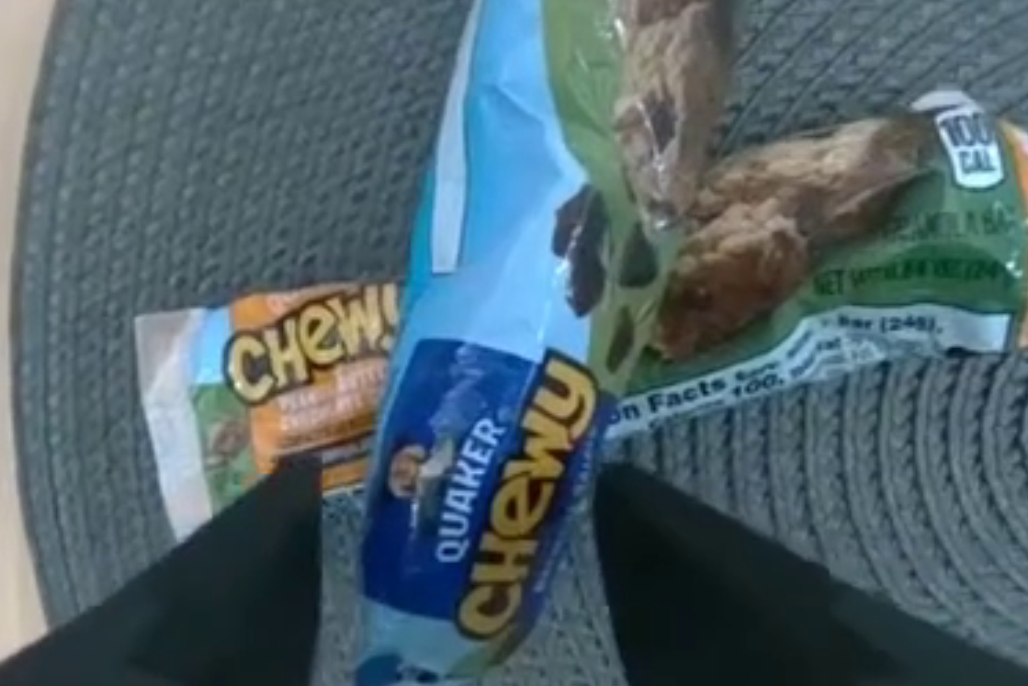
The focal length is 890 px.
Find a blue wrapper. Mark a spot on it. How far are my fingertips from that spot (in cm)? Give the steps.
Where the fingertips would meet: pixel (474, 499), depth ≈ 10.9 cm
Blue wrapper: pixel (574, 133), depth ≈ 9.4 cm
Ahead = object depth - fingertip depth = 9.4 - 10.9 = -1.5 cm
Right of the fingertips ≈ 0.9 cm
Down from the fingertips ≈ -4.1 cm
Straight-line distance = √(ahead² + right² + down²) = √((-1.5)² + 0.9² + (-4.1)²) = 4.5 cm
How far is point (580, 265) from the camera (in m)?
0.093
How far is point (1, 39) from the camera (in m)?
0.145
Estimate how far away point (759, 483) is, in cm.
13.5
